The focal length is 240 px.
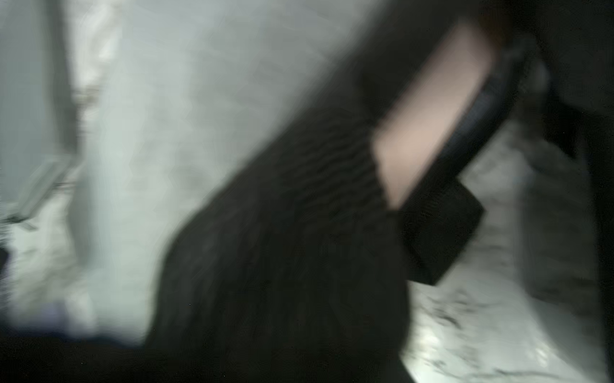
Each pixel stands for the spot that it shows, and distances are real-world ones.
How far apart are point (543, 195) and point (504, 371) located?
77 mm

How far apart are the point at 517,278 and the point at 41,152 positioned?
1.742 feet

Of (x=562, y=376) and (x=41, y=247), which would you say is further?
(x=41, y=247)

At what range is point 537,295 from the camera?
104 mm

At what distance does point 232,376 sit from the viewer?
0.211 ft

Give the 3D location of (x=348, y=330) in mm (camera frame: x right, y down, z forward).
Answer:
(15, 46, 86)

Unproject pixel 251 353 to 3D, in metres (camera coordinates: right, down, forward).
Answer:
(-0.017, 0.047, 0.076)

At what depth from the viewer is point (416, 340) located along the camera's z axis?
5.03 inches

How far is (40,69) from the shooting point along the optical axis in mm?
361

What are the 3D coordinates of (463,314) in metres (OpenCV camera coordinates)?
(0.078, 0.057, 0.118)

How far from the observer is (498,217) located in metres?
0.11

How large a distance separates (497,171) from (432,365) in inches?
3.81

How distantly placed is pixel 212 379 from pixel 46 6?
59.7 cm

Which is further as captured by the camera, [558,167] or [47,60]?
[47,60]

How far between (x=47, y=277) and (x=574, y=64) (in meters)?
0.62

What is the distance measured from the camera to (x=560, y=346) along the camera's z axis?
10.0cm

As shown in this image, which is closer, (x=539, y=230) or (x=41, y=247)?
(x=539, y=230)

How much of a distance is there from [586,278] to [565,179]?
1.53 inches

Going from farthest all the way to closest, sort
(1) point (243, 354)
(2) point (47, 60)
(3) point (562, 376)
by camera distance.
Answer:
(2) point (47, 60) > (3) point (562, 376) > (1) point (243, 354)

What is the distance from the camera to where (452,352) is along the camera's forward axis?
0.392 feet

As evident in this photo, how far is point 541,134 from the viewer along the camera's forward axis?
10.5cm

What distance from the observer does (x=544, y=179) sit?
4.11 inches

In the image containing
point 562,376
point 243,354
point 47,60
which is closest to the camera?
point 243,354
